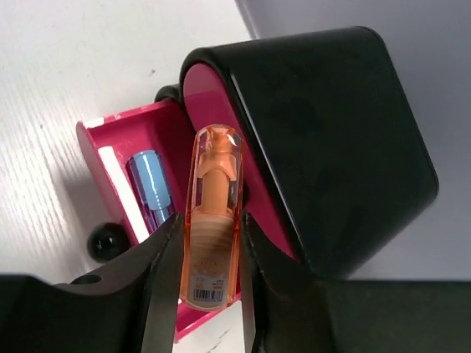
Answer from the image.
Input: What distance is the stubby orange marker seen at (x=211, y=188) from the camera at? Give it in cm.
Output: 14.2
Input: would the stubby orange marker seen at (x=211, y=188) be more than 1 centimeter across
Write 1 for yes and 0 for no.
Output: 1
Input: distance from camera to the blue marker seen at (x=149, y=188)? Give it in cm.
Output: 26.3
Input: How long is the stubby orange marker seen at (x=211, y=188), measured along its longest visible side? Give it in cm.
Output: 8.1
